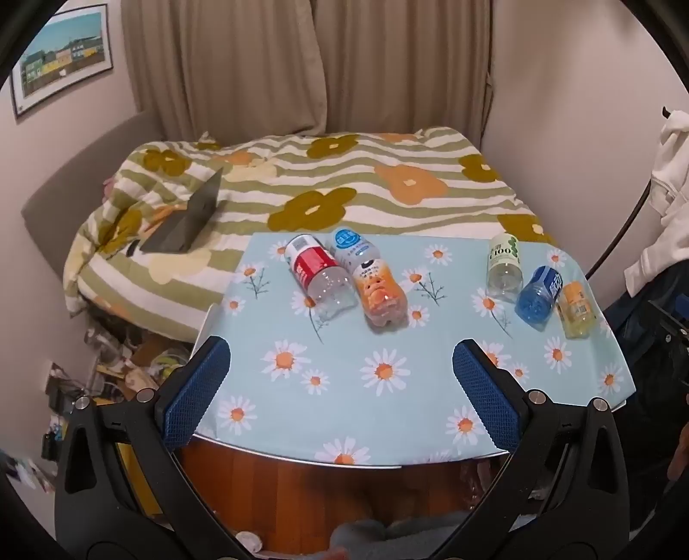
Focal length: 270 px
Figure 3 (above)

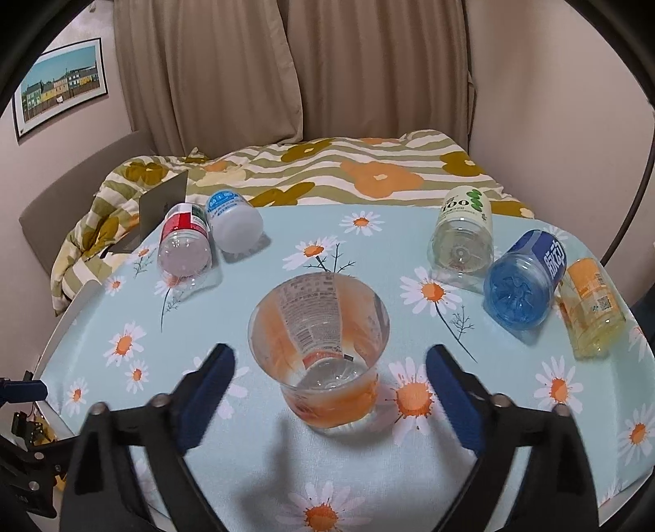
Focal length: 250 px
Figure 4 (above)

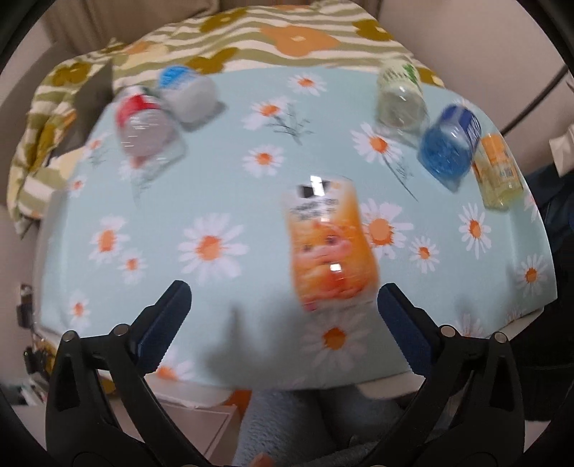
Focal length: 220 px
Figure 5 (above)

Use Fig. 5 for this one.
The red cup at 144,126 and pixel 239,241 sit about sixteen centimetres from each other.
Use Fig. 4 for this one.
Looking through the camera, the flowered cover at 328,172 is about eighty centimetres away.
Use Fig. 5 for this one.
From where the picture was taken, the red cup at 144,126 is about eighteen centimetres away.
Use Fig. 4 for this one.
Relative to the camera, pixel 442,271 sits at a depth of twenty-three centimetres.
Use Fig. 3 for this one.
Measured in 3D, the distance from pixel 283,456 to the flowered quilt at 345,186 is eighty-six centimetres.
